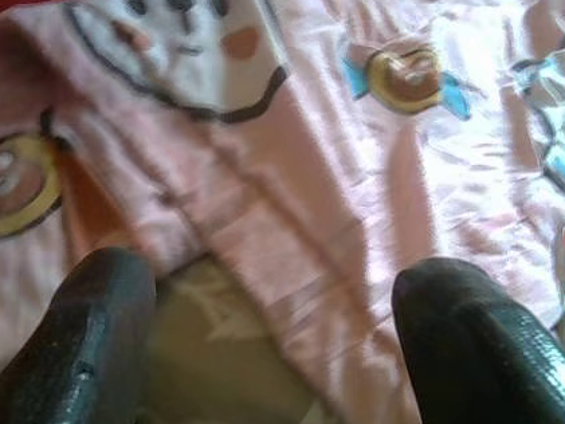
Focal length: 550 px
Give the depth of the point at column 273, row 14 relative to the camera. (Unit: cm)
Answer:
About 41.6 cm.
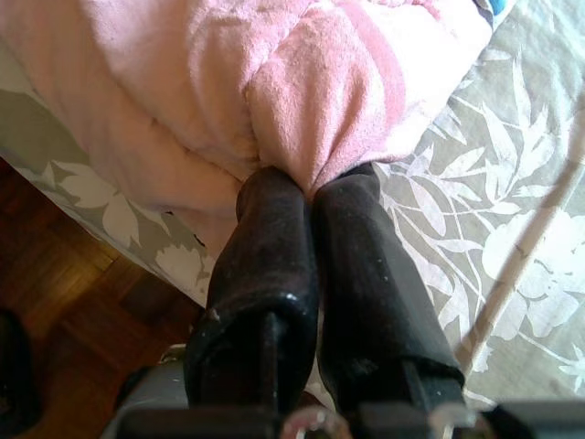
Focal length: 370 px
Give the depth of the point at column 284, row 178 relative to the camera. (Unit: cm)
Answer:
About 7.0 cm.
